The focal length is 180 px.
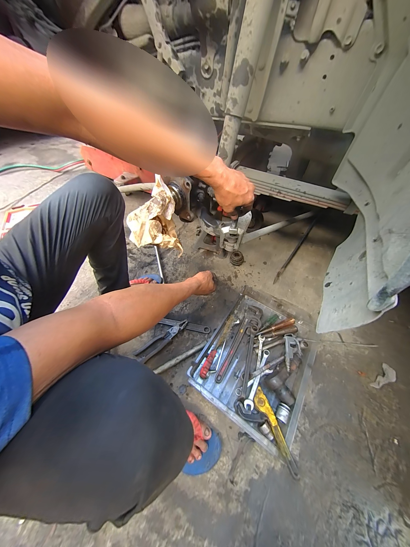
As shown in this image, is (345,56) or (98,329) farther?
(345,56)

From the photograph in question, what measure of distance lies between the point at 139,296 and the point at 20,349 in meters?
0.162

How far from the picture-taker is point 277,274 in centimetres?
86.3

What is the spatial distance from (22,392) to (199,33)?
817 millimetres

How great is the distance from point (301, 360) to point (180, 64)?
3.286ft

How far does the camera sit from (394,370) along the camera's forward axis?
2.030 feet

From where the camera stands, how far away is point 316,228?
111.8 centimetres

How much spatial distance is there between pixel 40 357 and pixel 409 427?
935 mm

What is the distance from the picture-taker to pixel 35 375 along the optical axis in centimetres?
16.6

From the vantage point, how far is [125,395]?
0.158 meters

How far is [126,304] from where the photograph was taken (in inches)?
11.41

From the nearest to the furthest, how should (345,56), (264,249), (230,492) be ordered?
(345,56)
(230,492)
(264,249)

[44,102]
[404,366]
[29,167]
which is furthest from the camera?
[29,167]

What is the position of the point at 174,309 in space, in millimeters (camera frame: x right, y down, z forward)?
(-130, 154, 746)

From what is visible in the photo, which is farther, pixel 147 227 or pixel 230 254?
pixel 230 254

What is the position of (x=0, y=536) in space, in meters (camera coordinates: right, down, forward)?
(-0.458, 0.588, 0.393)

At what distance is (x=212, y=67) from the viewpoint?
498 millimetres

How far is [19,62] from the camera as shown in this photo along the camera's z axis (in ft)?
0.592

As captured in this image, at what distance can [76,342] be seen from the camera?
0.662 feet

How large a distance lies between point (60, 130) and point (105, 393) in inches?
12.77

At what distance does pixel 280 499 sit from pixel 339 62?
41.23 inches

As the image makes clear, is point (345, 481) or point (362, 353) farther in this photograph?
point (362, 353)

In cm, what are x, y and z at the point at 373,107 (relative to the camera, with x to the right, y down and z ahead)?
(38.1, -37.6, 39.7)
